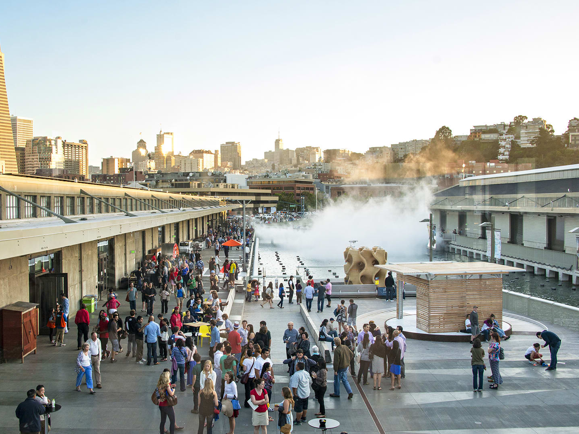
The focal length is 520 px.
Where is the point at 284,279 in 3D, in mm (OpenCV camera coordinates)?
(-285, 3290, 27503)

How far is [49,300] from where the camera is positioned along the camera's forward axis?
1597 centimetres

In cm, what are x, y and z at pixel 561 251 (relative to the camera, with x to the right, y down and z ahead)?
(2144, 275, 4240)

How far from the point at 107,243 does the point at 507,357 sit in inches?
692

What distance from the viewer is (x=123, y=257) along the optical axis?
26.7m

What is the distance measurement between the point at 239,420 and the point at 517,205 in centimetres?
4431

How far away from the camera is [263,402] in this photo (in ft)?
28.8

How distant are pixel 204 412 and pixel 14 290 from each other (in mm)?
8025

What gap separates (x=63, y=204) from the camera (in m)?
21.7

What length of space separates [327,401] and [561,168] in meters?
41.6

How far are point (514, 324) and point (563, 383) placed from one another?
6960 millimetres

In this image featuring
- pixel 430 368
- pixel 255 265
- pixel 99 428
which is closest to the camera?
pixel 99 428

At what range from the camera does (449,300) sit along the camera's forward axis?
1683 centimetres

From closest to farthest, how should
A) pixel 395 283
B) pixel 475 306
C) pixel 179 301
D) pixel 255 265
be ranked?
pixel 475 306
pixel 179 301
pixel 395 283
pixel 255 265

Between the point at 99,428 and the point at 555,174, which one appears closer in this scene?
the point at 99,428

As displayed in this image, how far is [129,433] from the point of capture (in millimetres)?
8861

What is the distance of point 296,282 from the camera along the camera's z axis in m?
24.4

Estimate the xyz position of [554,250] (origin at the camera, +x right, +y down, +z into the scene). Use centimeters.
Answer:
(2142, 269, 4350)

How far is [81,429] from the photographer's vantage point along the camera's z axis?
8.93 metres

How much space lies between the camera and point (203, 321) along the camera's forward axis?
53.4 feet

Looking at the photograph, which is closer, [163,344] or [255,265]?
[163,344]

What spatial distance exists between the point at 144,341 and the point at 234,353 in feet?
10.9

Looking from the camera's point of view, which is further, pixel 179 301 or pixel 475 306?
pixel 179 301
